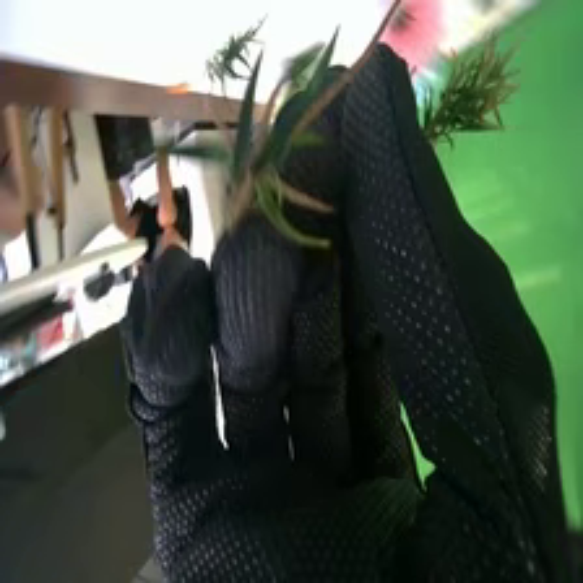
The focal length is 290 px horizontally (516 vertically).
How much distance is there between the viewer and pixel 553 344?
3.441 ft

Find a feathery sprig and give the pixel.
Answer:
(472,94)

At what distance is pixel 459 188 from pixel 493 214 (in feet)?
0.439

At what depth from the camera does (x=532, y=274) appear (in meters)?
1.064

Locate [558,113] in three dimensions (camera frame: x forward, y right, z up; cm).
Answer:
(97.5, 88.1, 33.1)

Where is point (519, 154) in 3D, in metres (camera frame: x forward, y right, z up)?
(1.052, 0.812, 0.274)

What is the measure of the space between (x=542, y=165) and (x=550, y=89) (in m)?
0.139

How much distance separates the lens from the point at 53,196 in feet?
2.577

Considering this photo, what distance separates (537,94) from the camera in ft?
3.296

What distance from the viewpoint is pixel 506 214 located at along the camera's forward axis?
109.7cm

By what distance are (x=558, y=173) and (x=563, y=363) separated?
0.378 metres

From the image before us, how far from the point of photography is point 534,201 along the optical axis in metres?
1.037

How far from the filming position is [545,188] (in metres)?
1.015

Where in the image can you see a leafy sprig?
(245,123)

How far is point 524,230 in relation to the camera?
1065mm
